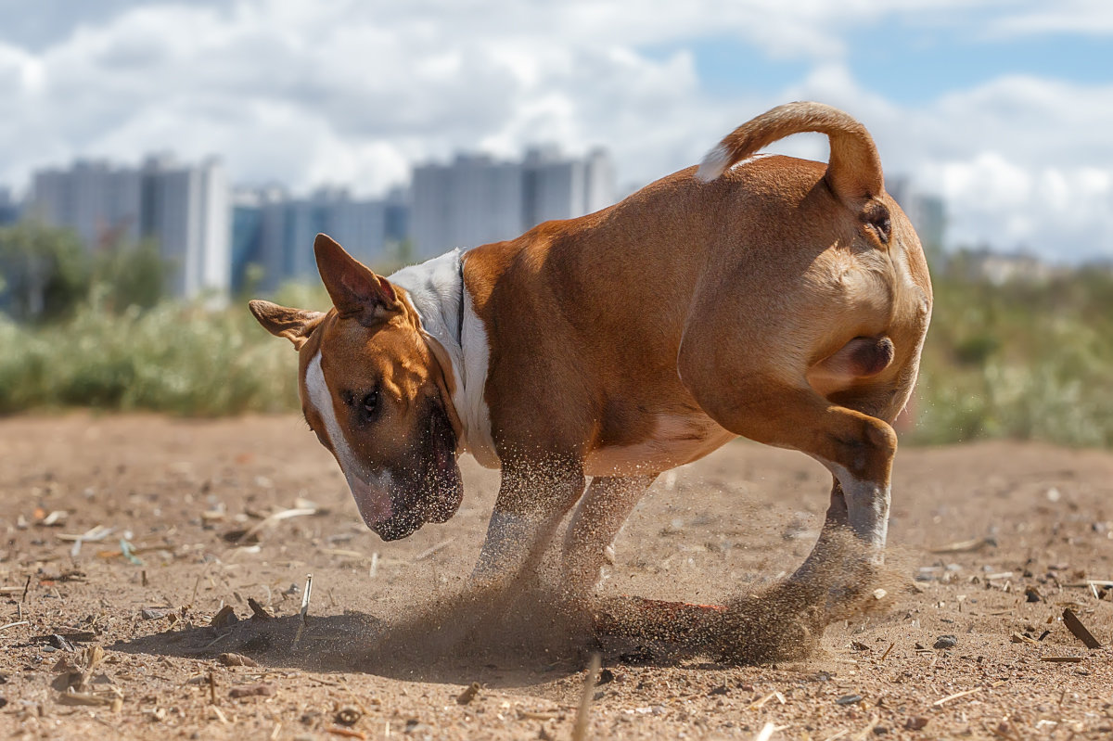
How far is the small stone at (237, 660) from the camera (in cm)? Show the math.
Edges: (217, 660), (255, 660)
True size ≈ 13.3 cm
Size in pixels = 255 − 217 = 38 px
Focal length ≈ 1060 px
Depth = focal length × true size / size in pixels = 1060 × 13.3 / 38 = 371.0 cm
